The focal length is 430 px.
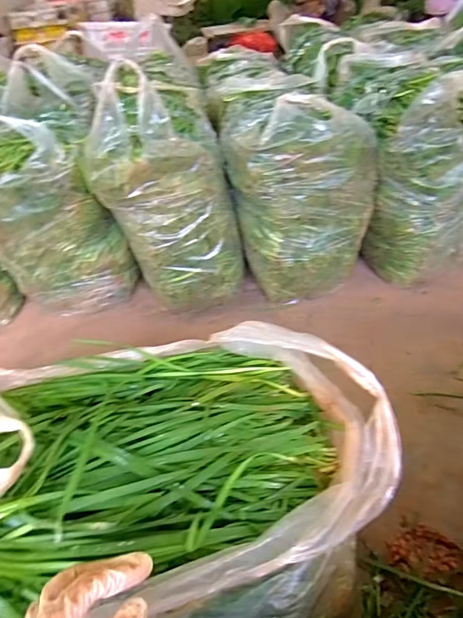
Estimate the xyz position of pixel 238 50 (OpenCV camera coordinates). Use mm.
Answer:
(25, -974, 1613)

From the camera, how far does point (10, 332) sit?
1252mm

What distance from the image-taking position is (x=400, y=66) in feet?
3.675

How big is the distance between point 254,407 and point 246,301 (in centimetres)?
77.9

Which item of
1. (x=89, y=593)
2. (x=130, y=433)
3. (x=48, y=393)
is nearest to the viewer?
(x=89, y=593)

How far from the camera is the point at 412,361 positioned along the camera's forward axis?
1.040 metres

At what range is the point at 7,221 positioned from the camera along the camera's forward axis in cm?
103.8

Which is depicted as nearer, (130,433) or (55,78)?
(130,433)

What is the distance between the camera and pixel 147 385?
0.582 meters

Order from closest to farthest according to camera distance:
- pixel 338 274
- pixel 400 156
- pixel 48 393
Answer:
1. pixel 48 393
2. pixel 400 156
3. pixel 338 274

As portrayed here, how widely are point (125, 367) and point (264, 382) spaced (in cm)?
21.5

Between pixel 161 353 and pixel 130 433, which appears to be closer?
pixel 130 433

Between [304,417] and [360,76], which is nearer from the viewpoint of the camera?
[304,417]

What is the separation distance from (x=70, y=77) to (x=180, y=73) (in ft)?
1.347

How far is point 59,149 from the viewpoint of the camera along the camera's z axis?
965mm

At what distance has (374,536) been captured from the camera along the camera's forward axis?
74.8 centimetres

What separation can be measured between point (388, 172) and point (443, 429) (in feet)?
2.004

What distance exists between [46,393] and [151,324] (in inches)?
26.11

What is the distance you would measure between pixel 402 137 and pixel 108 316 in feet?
3.016

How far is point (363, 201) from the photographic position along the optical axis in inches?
42.98

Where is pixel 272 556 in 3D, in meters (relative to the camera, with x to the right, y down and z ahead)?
(0.036, 0.217, 0.374)

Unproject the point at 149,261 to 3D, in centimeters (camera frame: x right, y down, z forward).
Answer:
(-21.1, -12.2, 109.4)

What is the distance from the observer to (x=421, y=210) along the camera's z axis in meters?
1.067
